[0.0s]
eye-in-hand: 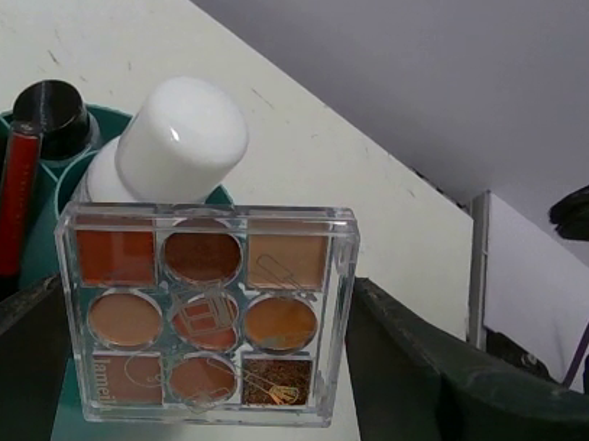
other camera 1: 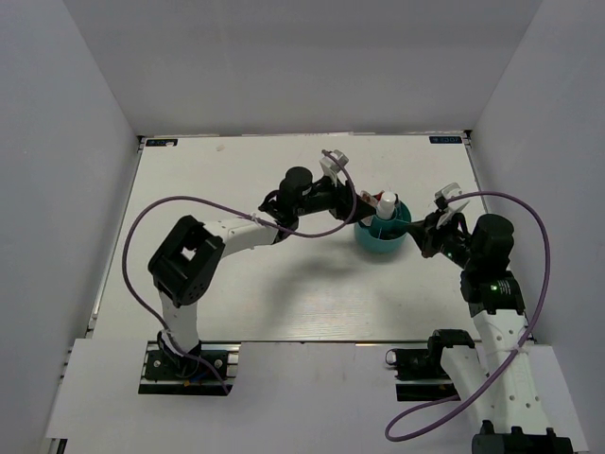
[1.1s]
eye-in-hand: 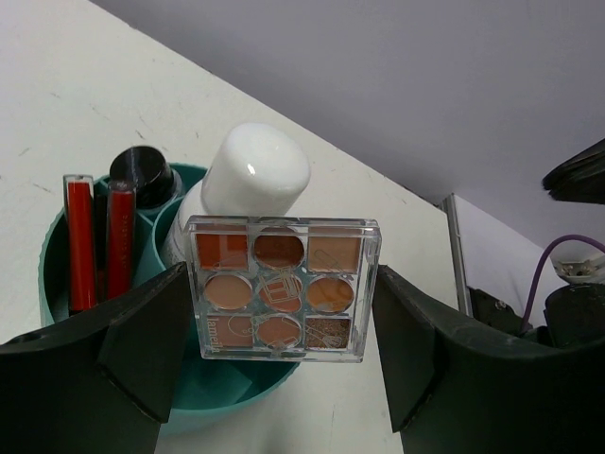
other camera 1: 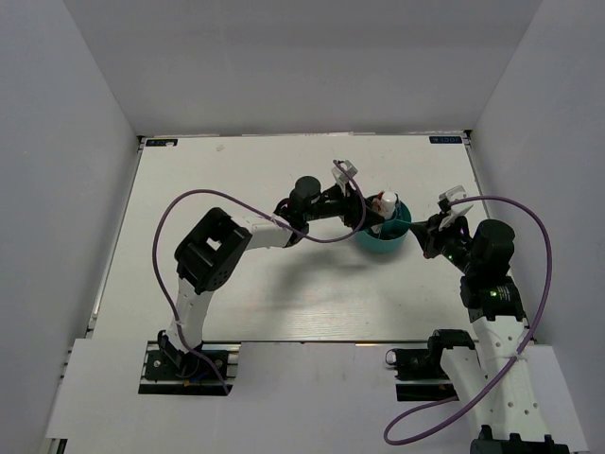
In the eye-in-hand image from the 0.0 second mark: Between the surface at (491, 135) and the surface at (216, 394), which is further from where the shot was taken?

The surface at (491, 135) is deeper.

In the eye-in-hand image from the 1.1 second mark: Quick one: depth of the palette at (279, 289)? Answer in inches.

Estimated at 5.5 inches.

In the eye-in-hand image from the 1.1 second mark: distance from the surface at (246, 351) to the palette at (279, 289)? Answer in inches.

Close to 1.4 inches.

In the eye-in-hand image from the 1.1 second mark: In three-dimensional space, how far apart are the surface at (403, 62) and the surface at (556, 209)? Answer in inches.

The distance is about 14.1 inches.

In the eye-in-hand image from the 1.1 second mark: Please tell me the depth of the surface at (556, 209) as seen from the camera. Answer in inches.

23.5 inches from the camera.

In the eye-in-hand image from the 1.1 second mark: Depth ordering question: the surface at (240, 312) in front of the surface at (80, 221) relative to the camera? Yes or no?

Yes.

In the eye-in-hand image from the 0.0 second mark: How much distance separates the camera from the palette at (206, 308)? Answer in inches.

Roughly 5.5 inches from the viewpoint.

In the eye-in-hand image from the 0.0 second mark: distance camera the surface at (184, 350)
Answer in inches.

About 5.7 inches from the camera.

